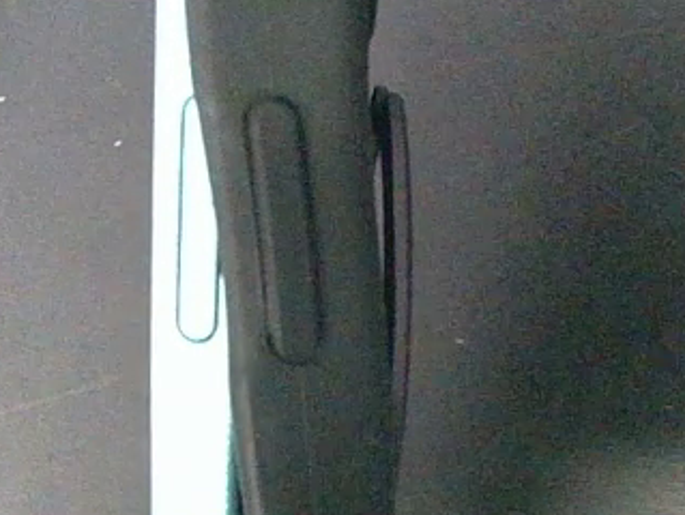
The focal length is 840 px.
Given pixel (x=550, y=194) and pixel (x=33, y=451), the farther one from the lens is pixel (x=33, y=451).
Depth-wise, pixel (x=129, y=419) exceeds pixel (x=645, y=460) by 6.7 centimetres.
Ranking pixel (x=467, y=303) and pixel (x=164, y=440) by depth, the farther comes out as pixel (x=467, y=303).
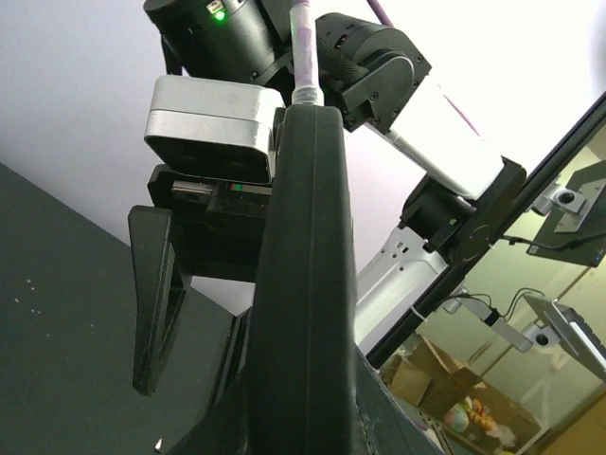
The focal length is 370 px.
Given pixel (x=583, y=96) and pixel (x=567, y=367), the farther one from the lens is pixel (x=567, y=367).
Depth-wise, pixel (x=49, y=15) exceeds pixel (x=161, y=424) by 21.4 centimetres.
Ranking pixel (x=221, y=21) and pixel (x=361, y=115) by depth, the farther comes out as pixel (x=361, y=115).
